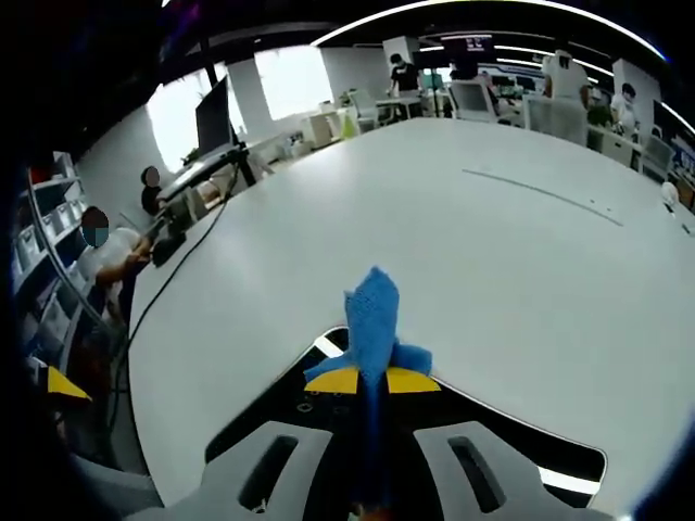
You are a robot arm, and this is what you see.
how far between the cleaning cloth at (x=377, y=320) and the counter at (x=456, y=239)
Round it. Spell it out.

six inches

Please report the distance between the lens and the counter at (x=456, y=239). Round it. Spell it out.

eight inches

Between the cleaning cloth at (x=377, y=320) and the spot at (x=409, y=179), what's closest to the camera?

the cleaning cloth at (x=377, y=320)

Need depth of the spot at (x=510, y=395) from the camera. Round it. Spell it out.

four inches

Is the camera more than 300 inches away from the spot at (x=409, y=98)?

nope

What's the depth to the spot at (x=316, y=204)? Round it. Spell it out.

thirteen inches

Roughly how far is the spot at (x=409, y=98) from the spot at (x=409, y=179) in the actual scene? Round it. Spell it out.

one hundred fifty-two inches

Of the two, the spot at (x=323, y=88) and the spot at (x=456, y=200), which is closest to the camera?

the spot at (x=456, y=200)

